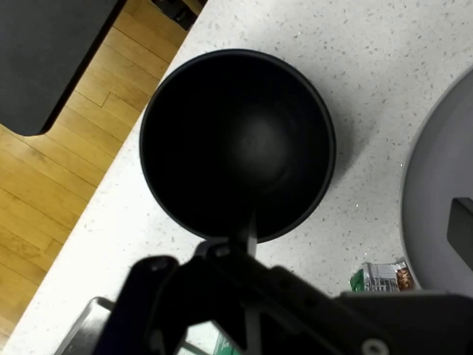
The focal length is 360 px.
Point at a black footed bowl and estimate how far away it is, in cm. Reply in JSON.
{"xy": [257, 142], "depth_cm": 27.6}
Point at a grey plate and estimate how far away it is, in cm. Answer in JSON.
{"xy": [439, 147], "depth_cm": 27.8}
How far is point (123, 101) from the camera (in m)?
1.141
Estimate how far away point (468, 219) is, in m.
0.139
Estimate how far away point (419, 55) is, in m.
0.272
